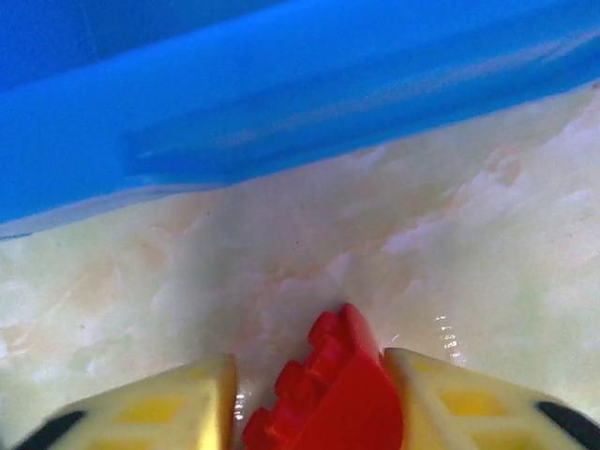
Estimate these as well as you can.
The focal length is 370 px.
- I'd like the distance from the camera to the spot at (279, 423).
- ~74 mm
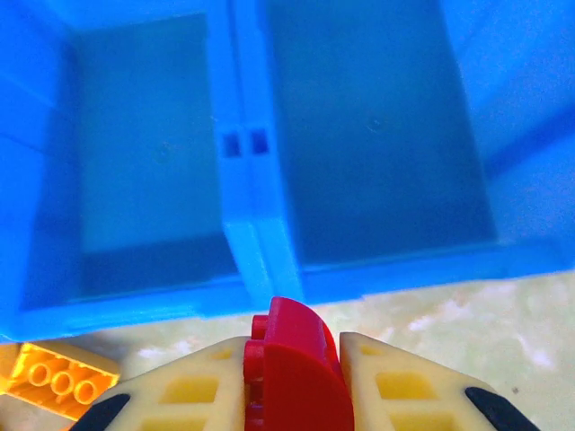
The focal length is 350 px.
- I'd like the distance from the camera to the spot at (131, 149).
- ~254 mm
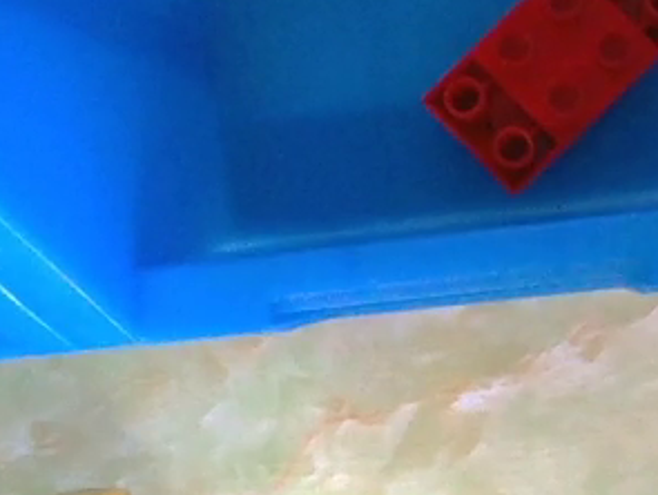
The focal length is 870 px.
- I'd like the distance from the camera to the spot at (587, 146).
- ~209 mm
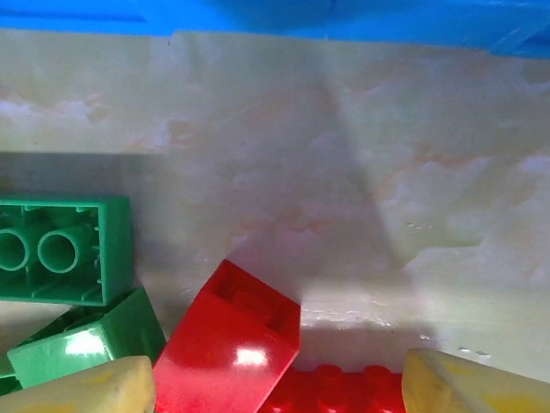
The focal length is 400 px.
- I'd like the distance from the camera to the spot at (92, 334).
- ~112 mm
